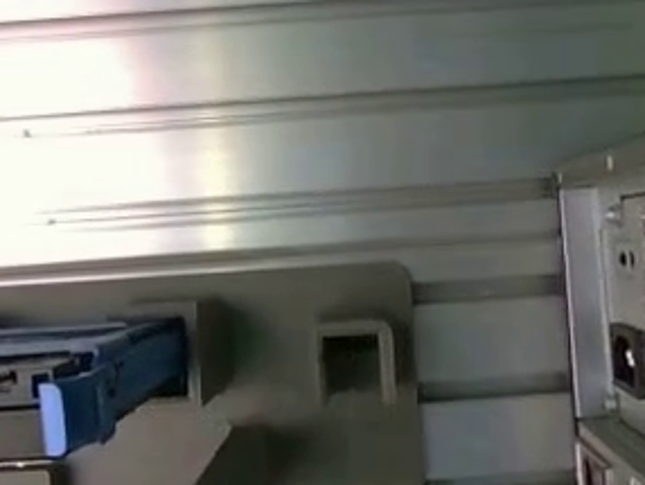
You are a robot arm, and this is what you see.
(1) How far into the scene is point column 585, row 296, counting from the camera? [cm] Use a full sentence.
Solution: Looking through the camera, point column 585, row 296 is about 34.9 cm away.
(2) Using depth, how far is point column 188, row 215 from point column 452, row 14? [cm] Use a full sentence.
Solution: Point column 452, row 14 lies at a distance from point column 188, row 215 of about 13.6 cm.
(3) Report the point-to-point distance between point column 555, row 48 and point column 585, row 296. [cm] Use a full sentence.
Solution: The straight-line distance between point column 555, row 48 and point column 585, row 296 is 10.3 cm.
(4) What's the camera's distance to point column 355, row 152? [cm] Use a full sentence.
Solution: In camera coordinates, point column 355, row 152 has a depth of 36.5 cm.
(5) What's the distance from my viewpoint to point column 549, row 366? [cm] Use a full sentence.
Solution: Looking through the camera, point column 549, row 366 is about 36.2 cm away.
